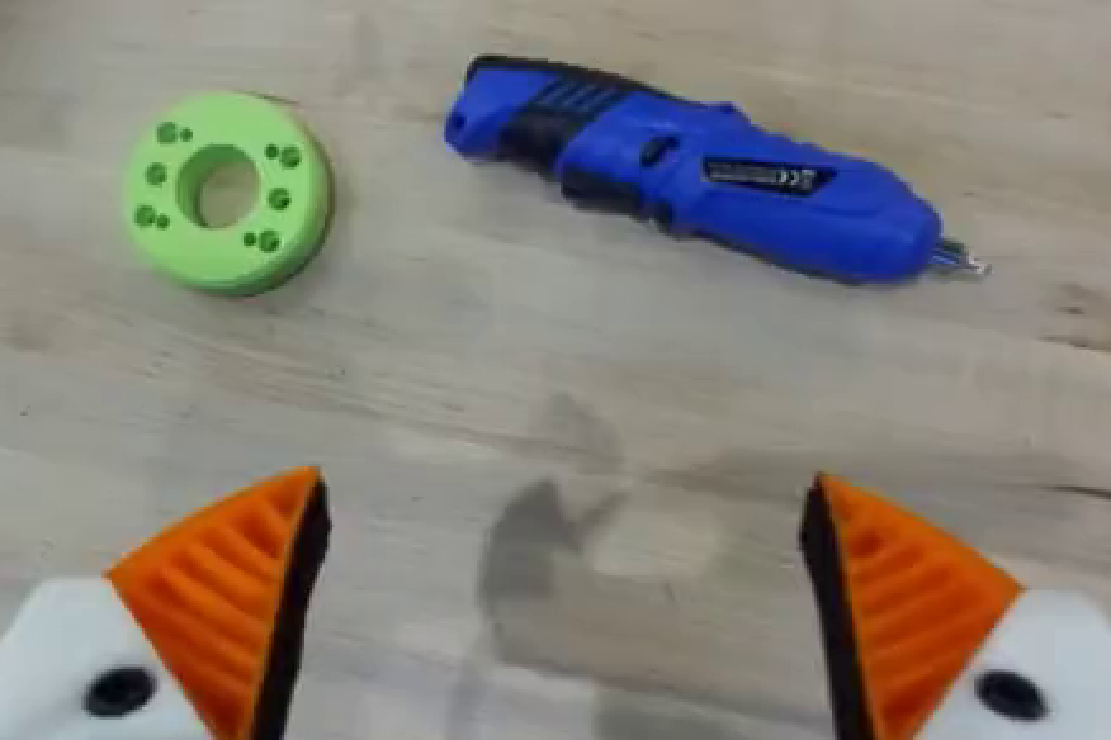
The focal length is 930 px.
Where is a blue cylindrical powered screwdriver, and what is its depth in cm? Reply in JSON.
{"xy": [655, 155], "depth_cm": 36.9}
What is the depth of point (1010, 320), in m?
0.39
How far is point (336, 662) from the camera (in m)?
0.41
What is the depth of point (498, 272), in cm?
41.1
